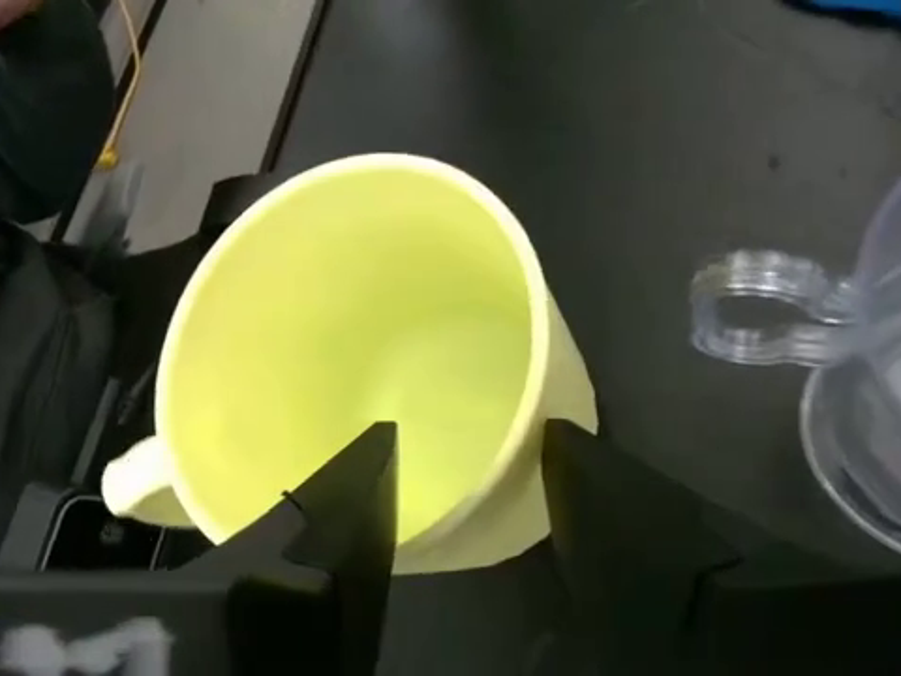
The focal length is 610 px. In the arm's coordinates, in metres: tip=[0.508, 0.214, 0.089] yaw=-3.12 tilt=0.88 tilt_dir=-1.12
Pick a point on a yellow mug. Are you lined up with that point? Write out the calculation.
Yellow mug: at (366, 312)
Where the gripper would land if lowered straight down: (574, 504)
Offset right in the image ~ -0.032 m
Offset up in the image ~ 0.041 m
Image right, in the arm's axes = (cos(yaw), sin(yaw)) = (cos(-3.12), sin(-3.12)) = (-1.000, -0.022)
Image up, in the arm's axes = (-sin(yaw), cos(yaw)) = (0.022, -1.000)
Move = offset right * image right + offset up * image up = -0.032 * (-1.000, -0.022) + 0.041 * (0.022, -1.000) = (0.033, -0.040) m
Target = tip + move = (0.508, 0.214) + (0.033, -0.040) = (0.541, 0.174) m
Length of the move = sqrt(0.033**2 + (-0.040)**2) = 0.052 m
Lined up (within 0.02 m)? 0.052 >= 0.02, so no
